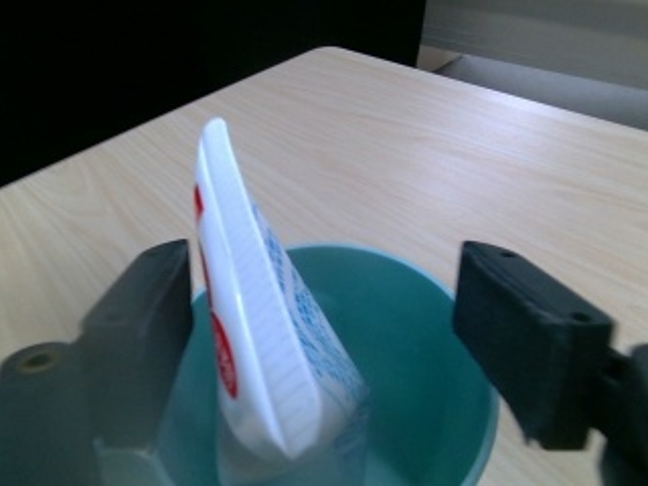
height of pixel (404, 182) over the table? Its height is 0.00 metres.
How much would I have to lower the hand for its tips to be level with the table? The tips are 0.12 metres up.
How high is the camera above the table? It's 0.20 metres up.
